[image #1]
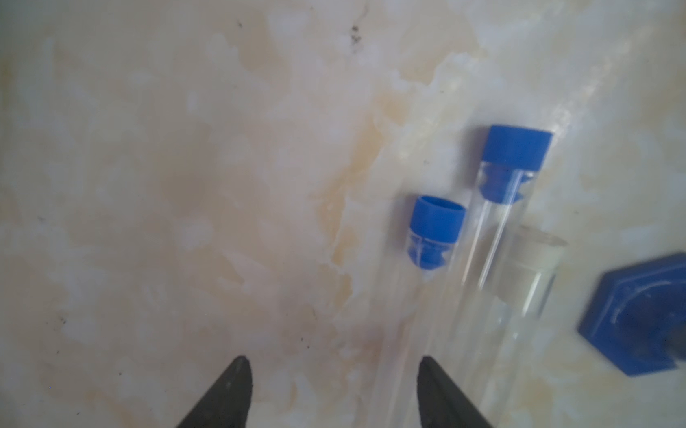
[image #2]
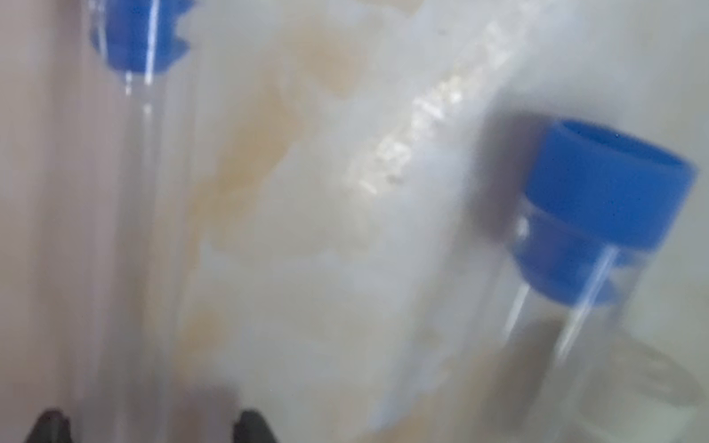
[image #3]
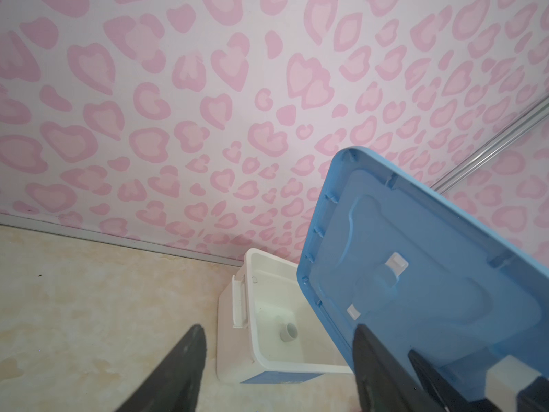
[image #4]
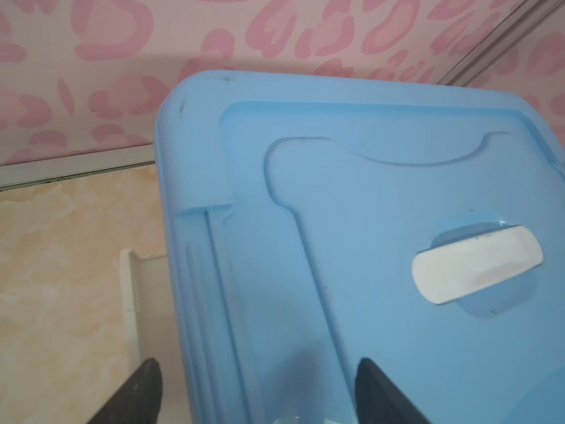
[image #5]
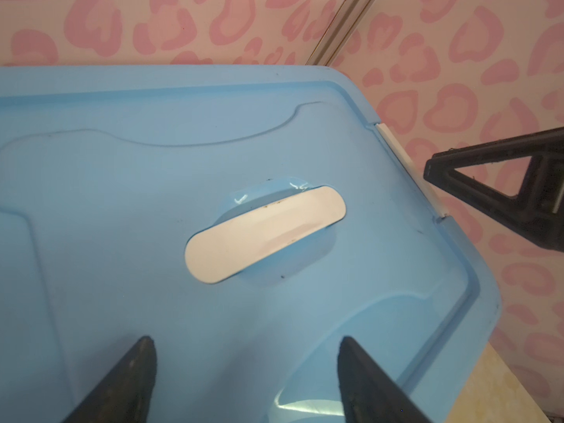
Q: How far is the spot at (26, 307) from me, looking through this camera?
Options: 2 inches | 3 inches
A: 3 inches
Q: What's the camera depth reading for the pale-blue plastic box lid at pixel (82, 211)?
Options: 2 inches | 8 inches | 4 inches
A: 4 inches
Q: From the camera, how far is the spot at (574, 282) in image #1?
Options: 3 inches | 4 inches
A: 4 inches
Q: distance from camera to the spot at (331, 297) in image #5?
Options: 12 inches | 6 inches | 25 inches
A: 6 inches
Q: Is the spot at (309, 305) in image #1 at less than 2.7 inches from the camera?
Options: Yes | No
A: No
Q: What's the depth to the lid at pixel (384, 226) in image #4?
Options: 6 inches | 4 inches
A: 6 inches
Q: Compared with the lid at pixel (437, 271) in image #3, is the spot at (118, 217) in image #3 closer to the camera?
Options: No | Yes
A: No
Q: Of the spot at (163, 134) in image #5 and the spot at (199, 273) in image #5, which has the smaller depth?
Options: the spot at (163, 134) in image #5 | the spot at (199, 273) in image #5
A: the spot at (199, 273) in image #5
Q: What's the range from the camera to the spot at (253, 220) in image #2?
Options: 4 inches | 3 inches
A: 4 inches
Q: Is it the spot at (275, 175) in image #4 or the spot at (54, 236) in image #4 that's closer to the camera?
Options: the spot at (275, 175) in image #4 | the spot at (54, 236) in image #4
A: the spot at (275, 175) in image #4
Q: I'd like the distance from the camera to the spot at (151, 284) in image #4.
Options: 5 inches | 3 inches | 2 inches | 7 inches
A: 5 inches
